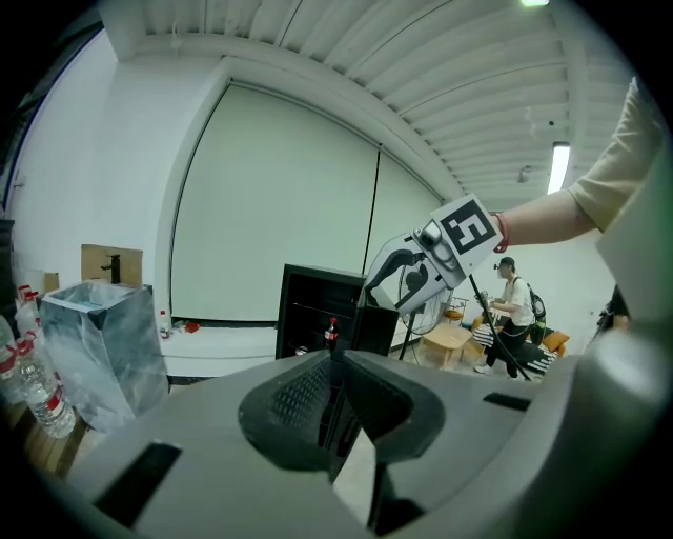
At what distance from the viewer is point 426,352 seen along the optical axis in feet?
6.594

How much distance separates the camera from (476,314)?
2.561m

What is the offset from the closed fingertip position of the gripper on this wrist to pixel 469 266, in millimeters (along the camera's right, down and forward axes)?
(156, -59, 52)

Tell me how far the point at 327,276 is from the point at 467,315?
3.511 m

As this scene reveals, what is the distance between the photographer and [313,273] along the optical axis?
63.5 cm

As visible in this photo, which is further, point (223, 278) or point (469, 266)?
point (223, 278)

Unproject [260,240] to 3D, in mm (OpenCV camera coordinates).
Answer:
(-603, -245, 1198)

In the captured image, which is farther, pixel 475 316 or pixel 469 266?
pixel 475 316

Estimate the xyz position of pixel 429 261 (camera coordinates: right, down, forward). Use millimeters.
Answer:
(139, -14, 216)

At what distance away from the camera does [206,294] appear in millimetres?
1036

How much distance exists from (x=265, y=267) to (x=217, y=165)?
35.99 inches

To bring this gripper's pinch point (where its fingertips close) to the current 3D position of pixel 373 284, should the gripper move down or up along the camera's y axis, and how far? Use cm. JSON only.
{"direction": "up", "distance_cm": 3.1}

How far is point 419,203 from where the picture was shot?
2.181 m

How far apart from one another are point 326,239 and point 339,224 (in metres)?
0.204

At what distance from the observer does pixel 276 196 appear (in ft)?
3.952

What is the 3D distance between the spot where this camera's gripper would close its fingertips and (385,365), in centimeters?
3.6

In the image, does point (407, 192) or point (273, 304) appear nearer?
point (273, 304)

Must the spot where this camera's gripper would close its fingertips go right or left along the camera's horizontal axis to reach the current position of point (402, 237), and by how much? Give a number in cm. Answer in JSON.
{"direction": "right", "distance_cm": 9.9}

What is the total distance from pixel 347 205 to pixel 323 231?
38.7 cm

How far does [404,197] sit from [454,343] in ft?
6.340

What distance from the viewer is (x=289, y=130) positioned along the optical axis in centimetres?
114.1

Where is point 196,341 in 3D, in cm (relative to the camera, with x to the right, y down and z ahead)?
(-105.3, 53.4, 91.7)

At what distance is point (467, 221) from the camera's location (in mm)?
160

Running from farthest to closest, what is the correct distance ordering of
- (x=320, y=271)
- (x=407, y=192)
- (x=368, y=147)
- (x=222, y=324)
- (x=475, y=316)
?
(x=475, y=316) > (x=407, y=192) > (x=368, y=147) > (x=222, y=324) > (x=320, y=271)

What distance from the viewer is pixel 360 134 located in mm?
1483

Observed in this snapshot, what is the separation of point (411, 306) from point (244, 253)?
49.70 inches

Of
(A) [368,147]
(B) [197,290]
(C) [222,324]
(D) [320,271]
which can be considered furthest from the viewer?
(A) [368,147]
